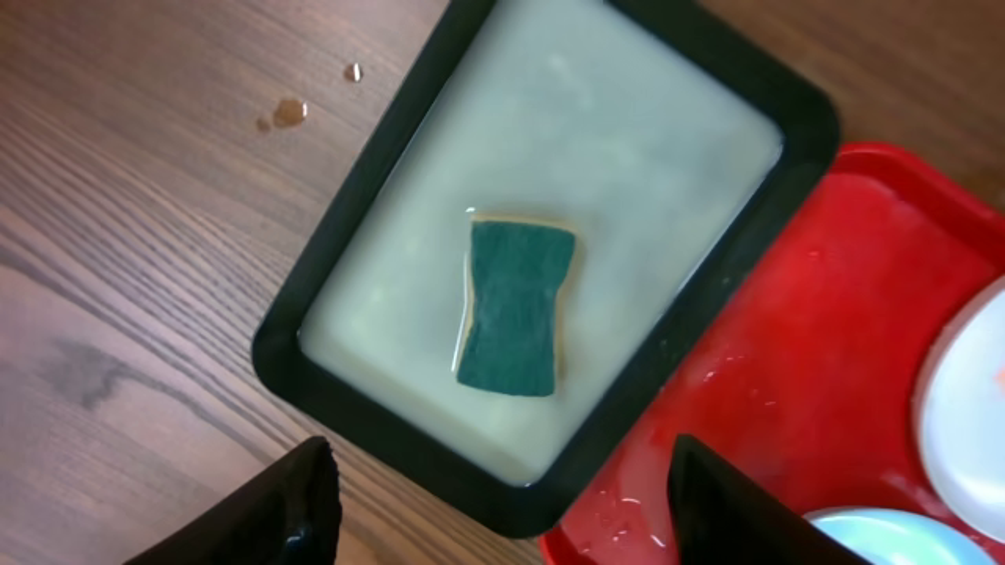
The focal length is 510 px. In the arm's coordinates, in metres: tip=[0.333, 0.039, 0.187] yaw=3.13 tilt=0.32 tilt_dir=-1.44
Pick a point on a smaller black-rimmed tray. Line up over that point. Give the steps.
Smaller black-rimmed tray: pixel (518, 510)
Spot straight below the gripper: (517, 305)
Offset right in the picture ≈ 0.002 m
Offset up in the picture ≈ -0.120 m
Picture right, in the arm's axes = (cos(yaw), sin(yaw)) = (cos(3.13), sin(3.13)) = (-1.000, 0.012)
Picture up, in the arm's axes = (-sin(yaw), cos(yaw)) = (-0.012, -1.000)
Move = offset right · picture right + offset up · picture up = 0.002 · (-1.000, 0.012) + (-0.120) · (-0.012, -1.000) = (-0.001, 0.120) m
New position = tip + move = (0.333, 0.039) + (-0.001, 0.120) = (0.332, 0.159) m
Distance to move = √((-0.001)² + 0.120²) = 0.120 m
Lined up before moving (within 0.02 m)? 0.120 ≥ 0.02, so no
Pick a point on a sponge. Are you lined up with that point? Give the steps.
Sponge: pixel (522, 250)
Spot straight below the gripper: (517, 305)
Offset right in the picture ≈ 0.002 m
Offset up in the picture ≈ 0.028 m
Picture right, in the arm's axes = (cos(yaw), sin(yaw)) = (cos(3.13), sin(3.13)) = (-1.000, 0.012)
Picture up, in the arm's axes = (-sin(yaw), cos(yaw)) = (-0.012, -1.000)
Move = offset right · picture right + offset up · picture up = 0.002 · (-1.000, 0.012) + 0.028 · (-0.012, -1.000) = (-0.002, -0.028) m
New position = tip + move = (0.333, 0.039) + (-0.002, -0.028) = (0.331, 0.011) m
Distance to move = √((-0.002)² + (-0.028)²) = 0.028 m
Lined up (within 0.02 m)? 0.028 ≥ 0.02, so no
